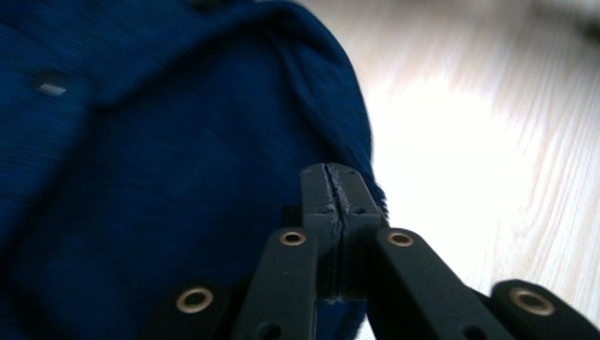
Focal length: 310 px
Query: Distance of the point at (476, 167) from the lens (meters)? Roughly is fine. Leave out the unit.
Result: 0.17
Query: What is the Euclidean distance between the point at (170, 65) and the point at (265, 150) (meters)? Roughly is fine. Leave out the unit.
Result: 0.06
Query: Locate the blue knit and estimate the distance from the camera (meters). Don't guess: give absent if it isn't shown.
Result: (176, 163), 0.12 metres
